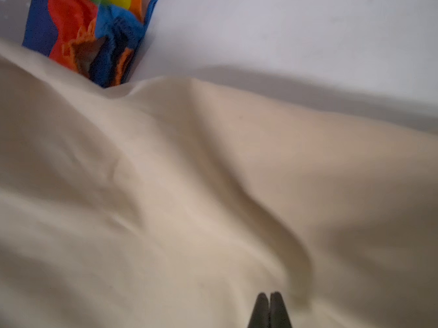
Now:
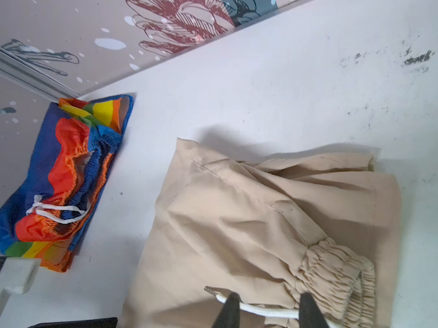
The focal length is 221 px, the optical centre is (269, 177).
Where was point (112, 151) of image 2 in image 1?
[130, 46]
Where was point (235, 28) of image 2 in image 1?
out of view
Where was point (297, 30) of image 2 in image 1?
out of view
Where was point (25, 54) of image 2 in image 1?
out of view
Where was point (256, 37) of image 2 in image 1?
out of view
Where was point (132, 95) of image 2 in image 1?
out of view
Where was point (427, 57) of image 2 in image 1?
out of view
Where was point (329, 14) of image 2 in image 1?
out of view
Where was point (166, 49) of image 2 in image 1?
out of view
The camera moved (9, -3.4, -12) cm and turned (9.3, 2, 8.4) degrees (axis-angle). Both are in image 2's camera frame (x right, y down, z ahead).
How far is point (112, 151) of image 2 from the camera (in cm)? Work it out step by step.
Match in image 1: (130, 46)
Lens distortion: small, but non-square pixels can throw off triangulation
Estimated depth: about 40.0 cm
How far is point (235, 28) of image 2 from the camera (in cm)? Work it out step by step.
Match in image 1: out of view, so can't triangulate
Estimated depth: about 41.5 cm
